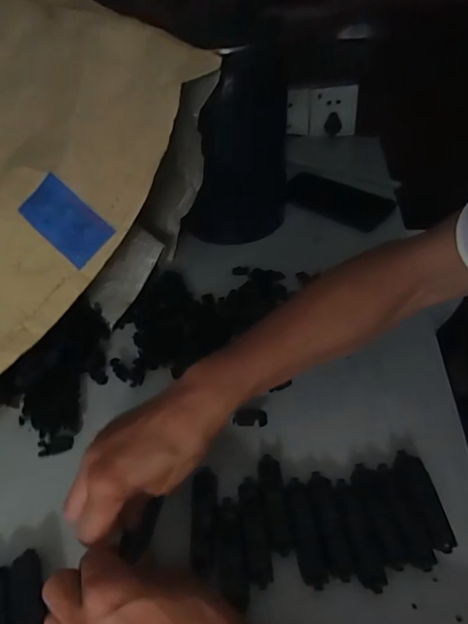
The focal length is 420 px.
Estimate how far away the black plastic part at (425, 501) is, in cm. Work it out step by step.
Edge pixels: (400, 450), (452, 551)
Physical span ≈ 8.6 cm
Span in the image = √((452 - 400)² + (551 - 450)²) = 114 px
Distance from the camera = focal length · physical span / span in the image = 420 · 8.6 / 114 = 31.7 cm
